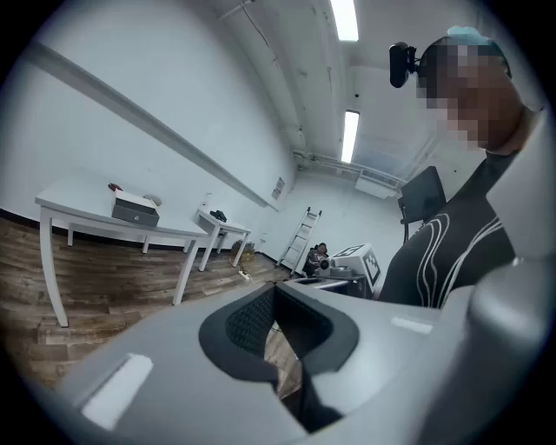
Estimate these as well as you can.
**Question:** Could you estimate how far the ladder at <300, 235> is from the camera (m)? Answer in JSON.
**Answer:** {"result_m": 3.55}

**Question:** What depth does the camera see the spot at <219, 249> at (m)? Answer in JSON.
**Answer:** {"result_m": 2.45}

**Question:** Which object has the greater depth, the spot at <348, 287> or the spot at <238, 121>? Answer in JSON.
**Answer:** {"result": "spot at <238, 121>"}

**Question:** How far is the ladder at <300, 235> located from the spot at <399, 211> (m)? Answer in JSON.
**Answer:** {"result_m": 2.88}

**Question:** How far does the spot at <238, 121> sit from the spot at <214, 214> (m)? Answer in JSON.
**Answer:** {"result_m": 1.42}

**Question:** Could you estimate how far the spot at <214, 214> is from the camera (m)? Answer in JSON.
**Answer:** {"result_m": 1.82}

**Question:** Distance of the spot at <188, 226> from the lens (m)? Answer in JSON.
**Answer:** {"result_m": 0.82}

